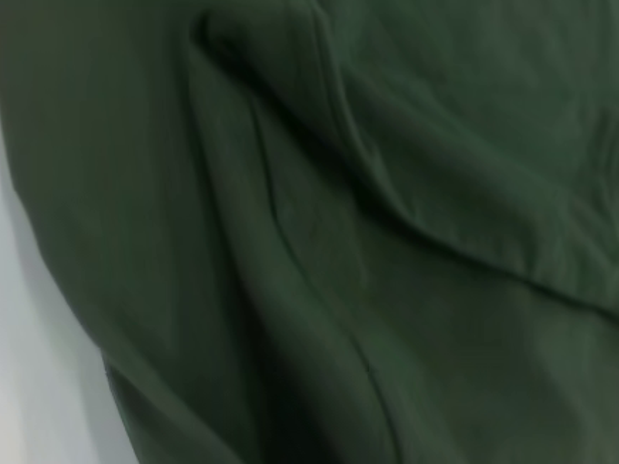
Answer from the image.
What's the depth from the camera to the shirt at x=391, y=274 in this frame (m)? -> ~0.261 meters
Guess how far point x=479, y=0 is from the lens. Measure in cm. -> ~32.7 centimeters
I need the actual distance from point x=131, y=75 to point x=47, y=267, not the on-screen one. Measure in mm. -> ~63 millimeters
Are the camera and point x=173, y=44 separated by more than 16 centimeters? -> yes
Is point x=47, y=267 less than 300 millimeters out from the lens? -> yes
